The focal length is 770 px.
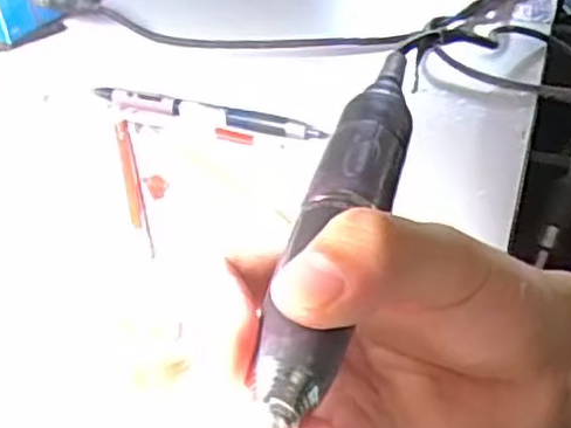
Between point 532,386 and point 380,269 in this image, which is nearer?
point 380,269

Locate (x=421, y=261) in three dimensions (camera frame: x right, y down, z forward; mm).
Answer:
(34, 12, 192)

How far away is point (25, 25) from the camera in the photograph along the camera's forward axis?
542 millimetres

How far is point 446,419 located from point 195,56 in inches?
13.87

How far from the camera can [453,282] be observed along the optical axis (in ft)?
0.658

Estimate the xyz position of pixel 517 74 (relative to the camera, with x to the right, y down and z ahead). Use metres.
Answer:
(0.137, -0.082, 0.456)

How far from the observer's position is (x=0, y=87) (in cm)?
48.6

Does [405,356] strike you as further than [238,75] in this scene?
No

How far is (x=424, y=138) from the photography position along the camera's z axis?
44.6cm

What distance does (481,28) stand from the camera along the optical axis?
523mm

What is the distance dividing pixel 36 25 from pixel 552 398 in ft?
1.483

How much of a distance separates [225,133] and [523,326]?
0.794 ft

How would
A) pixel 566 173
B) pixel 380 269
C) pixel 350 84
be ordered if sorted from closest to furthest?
pixel 380 269, pixel 350 84, pixel 566 173

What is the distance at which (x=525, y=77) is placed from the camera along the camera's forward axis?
45.6 cm

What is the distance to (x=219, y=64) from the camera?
522mm

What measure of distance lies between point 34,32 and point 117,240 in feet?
0.857

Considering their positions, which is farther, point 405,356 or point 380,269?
point 405,356

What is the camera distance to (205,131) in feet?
1.389

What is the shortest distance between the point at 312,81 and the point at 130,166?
165 mm

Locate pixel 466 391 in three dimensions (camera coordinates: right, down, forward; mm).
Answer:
(54, 53, 233)

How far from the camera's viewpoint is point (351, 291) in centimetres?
17.6

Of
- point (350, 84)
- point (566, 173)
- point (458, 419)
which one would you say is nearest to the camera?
point (458, 419)

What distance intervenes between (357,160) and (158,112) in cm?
23.1
